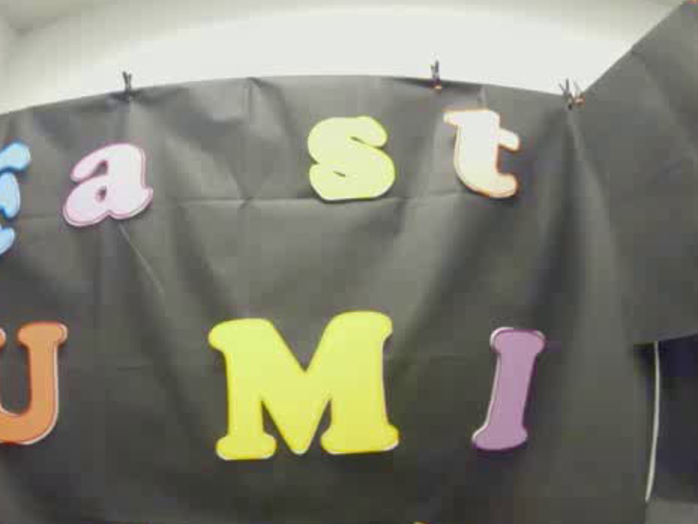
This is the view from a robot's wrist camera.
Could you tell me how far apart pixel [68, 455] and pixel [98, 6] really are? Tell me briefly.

Estimated: 179.5cm.

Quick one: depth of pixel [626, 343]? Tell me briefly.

About 93.9cm.

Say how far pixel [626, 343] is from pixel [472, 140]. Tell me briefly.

Looks like 64.1cm.

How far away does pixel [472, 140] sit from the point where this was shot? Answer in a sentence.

Pixel [472, 140] sits about 112.4cm away.

